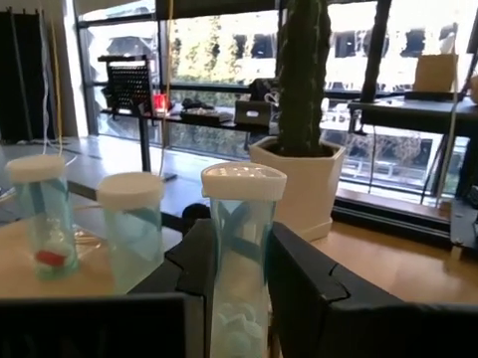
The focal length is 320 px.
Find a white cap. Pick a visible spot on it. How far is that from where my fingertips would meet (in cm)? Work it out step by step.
Where the fingertips would meet: at (246, 238), depth: about 11.0 cm
White cap: at (237, 180), depth: about 9.0 cm
Forward = object depth - fingertip depth = 9.0 - 11.0 = -2.0 cm
Right of the fingertips: about -0.4 cm
Down from the fingertips: about -1.9 cm
Total distance = sqrt(forward^2 + right^2 + down^2) = sqrt((-2.0)^2 + (-0.4)^2 + (-1.9)^2) = 2.8 cm
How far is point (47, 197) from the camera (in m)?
0.162
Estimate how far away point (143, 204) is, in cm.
12.6
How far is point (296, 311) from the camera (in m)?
0.073
